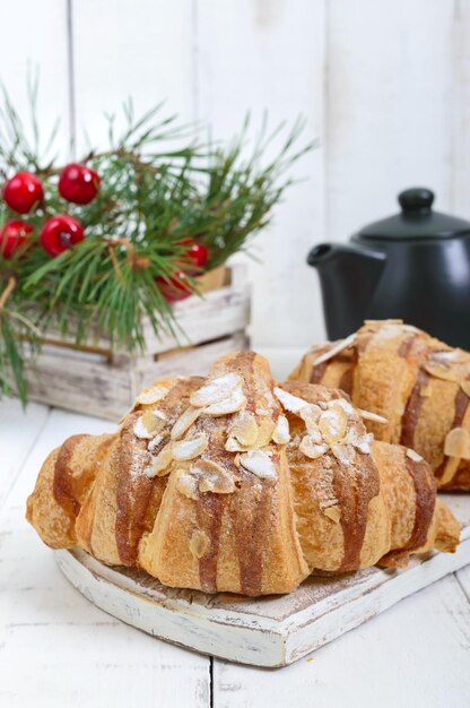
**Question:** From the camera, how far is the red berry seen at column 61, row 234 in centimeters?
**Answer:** 85.8

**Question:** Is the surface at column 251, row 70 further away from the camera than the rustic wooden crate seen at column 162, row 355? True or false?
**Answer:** True.

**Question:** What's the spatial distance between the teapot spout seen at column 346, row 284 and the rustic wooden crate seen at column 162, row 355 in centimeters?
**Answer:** 11.9

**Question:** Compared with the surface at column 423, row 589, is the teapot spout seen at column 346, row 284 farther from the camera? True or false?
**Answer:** True.

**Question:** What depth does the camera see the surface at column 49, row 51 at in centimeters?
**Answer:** 109.2

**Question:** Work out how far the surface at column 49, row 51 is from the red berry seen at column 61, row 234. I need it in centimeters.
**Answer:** 27.9

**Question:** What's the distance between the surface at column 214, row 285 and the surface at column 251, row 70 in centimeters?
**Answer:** 22.9

